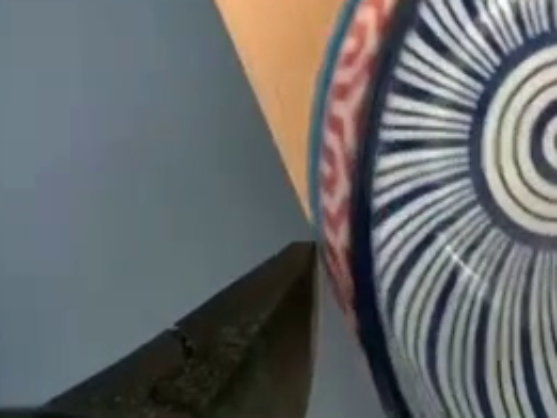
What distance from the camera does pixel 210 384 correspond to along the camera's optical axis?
0.065 m

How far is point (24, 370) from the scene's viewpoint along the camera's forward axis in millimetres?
220

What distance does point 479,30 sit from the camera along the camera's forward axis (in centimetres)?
12.1

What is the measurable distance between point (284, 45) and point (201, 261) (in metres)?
0.082

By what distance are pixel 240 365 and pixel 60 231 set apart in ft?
0.498

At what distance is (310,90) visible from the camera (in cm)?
16.0

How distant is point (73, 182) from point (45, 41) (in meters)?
0.039

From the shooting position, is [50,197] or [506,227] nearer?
[506,227]

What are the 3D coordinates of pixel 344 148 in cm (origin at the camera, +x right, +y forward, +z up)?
(0.9, 8.8, 0.8)

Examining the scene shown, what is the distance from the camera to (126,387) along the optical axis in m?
0.066

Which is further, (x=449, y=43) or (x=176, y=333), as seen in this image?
(x=449, y=43)

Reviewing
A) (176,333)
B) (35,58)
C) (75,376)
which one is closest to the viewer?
(176,333)

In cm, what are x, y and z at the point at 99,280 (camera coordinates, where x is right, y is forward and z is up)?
(-5.1, 21.4, -2.0)

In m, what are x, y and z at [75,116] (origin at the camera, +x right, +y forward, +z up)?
(-0.055, 0.200, 0.026)

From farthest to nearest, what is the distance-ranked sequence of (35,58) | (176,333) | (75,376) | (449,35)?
(75,376)
(35,58)
(449,35)
(176,333)

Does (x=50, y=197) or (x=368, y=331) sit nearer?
(x=368, y=331)

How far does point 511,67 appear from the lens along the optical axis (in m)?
0.125

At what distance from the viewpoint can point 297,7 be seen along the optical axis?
15.4cm

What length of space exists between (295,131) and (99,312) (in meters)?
0.092

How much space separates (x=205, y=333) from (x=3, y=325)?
0.157 metres

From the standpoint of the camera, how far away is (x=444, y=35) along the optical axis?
120 mm

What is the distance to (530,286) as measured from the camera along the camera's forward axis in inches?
5.23

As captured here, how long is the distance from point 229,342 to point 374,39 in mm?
40
